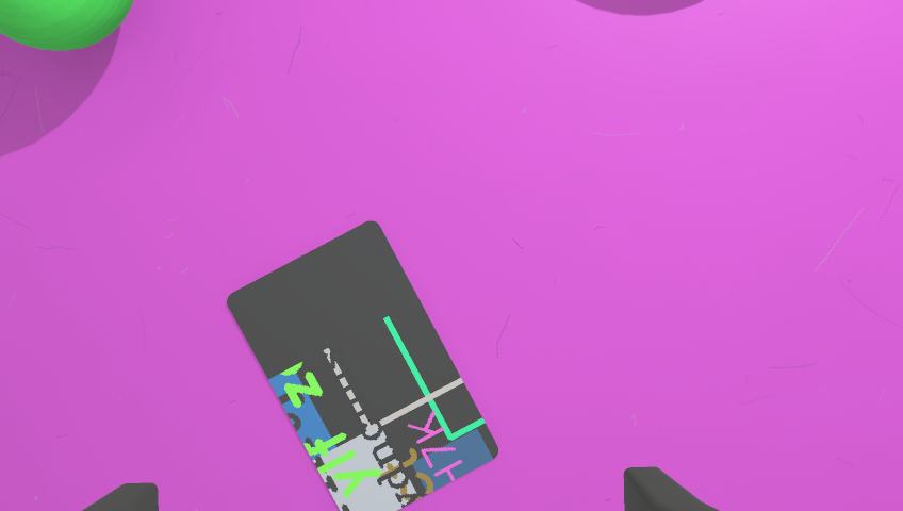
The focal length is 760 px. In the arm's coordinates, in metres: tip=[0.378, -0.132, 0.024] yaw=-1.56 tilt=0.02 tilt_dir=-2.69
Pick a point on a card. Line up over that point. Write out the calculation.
Card: at (363, 373)
Where the gripper would land: (408, 395)
Error right in the picture ≈ -0.014 m
Error up in the picture ≈ 0.008 m
Picture right, in the arm's axes = (cos(yaw), sin(yaw)) = (cos(-1.56), sin(-1.56)) = (0.011, -1.000)
Picture up, in the arm's axes = (-sin(yaw), cos(yaw)) = (1.000, 0.011)
Move = error right × picture right + error up × picture up = -0.014 × (0.011, -1.000) + 0.008 × (1.000, 0.011) = (0.008, 0.014) m
Goal = tip + move = (0.378, -0.132) + (0.008, 0.014) = (0.386, -0.118) m
Length of the move = √(0.008² + 0.014²) = 0.016 m
Already lined up (within 0.02 m)? 0.016 < 0.02, so yes
